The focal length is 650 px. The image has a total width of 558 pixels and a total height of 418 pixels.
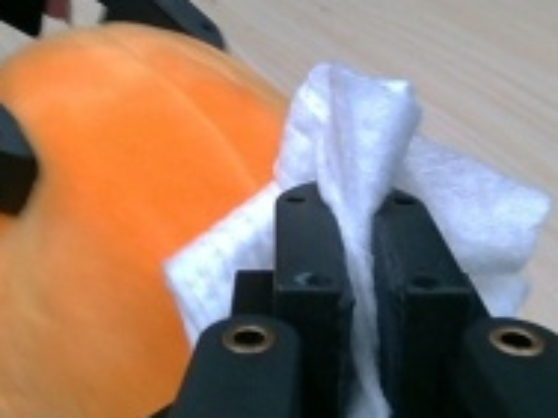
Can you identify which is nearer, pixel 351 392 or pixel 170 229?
pixel 351 392

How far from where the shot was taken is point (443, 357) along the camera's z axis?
0.075 m

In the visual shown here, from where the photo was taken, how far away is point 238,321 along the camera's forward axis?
72 mm

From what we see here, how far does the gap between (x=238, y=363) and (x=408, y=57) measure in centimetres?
35.9

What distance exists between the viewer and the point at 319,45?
1.336ft

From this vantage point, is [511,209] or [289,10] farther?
[289,10]

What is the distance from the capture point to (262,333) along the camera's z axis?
6.9 centimetres

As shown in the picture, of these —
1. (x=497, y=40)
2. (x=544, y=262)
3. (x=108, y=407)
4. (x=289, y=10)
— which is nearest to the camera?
(x=108, y=407)

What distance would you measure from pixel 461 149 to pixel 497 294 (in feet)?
0.761

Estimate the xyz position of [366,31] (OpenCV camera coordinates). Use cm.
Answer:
(5.8, -11.7, 42.0)

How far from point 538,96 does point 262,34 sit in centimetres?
17.5

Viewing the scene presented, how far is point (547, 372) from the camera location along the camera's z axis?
0.063 m

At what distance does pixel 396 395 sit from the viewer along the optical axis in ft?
0.255

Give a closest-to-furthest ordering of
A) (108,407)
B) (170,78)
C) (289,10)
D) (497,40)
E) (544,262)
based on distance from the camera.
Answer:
1. (108,407)
2. (170,78)
3. (544,262)
4. (497,40)
5. (289,10)

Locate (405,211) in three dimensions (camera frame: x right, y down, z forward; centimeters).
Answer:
(1.8, 0.0, 9.4)

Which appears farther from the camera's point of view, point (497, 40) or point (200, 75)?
point (497, 40)

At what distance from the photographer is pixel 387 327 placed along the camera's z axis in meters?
0.081

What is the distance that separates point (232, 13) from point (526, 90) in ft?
0.657

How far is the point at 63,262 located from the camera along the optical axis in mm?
108

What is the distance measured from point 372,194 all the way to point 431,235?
13 millimetres

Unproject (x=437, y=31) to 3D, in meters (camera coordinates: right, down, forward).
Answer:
(0.104, -0.117, 0.420)

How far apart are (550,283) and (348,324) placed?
8.17 inches

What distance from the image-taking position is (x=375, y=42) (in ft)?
1.342
